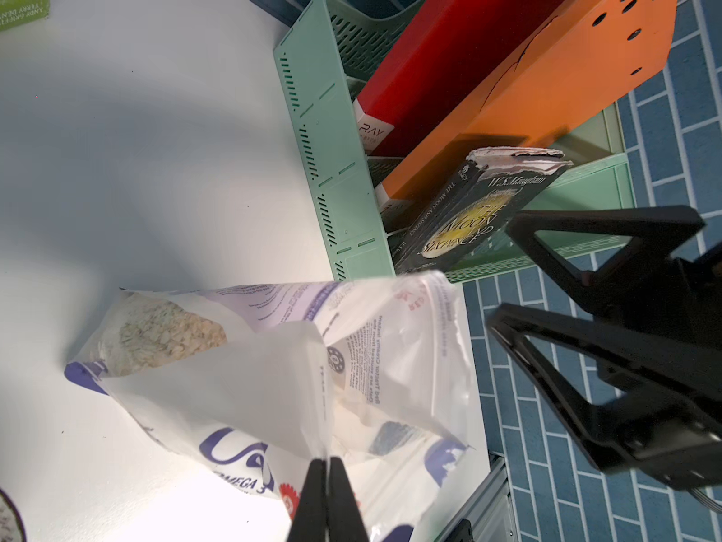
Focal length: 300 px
Of point (204, 270) and point (677, 508), the camera is closer to point (204, 270).
Of point (0, 310) and point (51, 105), the camera is closer to point (0, 310).
Of point (363, 175) and point (96, 221), the camera is closer to point (96, 221).
The distance between the lens and point (372, 226) is 33.7 cm.
